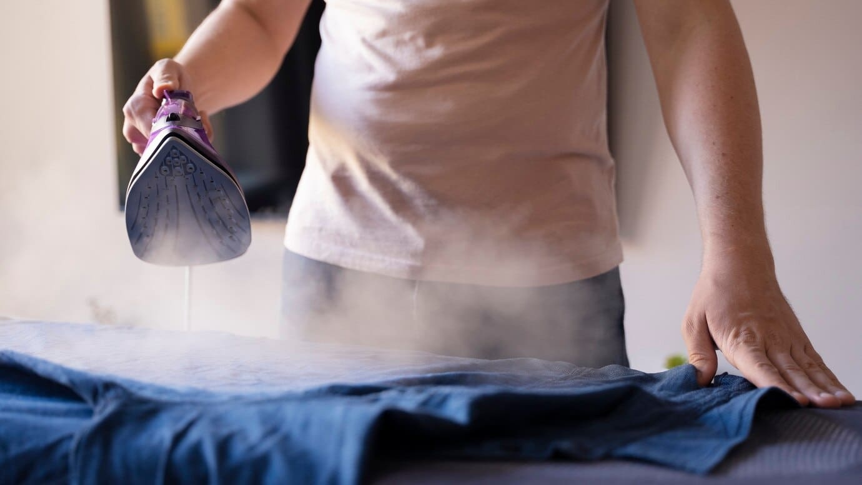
Q1. What's the depth of the pants in this frame?
A1. ~1.24 m

Q2. Can you tell whether the steam iron is broader than 0.06 m? Answer yes or no.
A2. Yes

Q3. Quick check: how far is the pants at (454,316) from the steam iron at (185,194)?
A3. ~0.33 m

